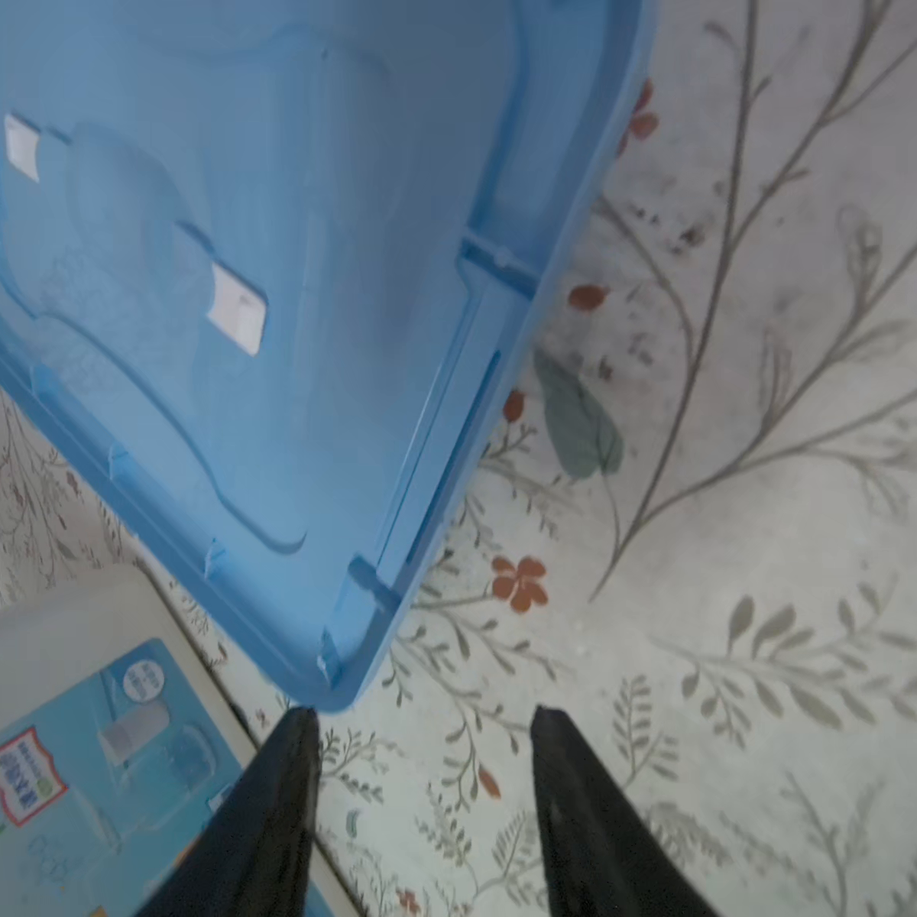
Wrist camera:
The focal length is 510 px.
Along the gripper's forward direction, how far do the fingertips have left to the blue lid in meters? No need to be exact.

about 0.11 meters

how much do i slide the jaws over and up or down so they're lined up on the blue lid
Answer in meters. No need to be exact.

0.05 meters left; 0.08 meters up

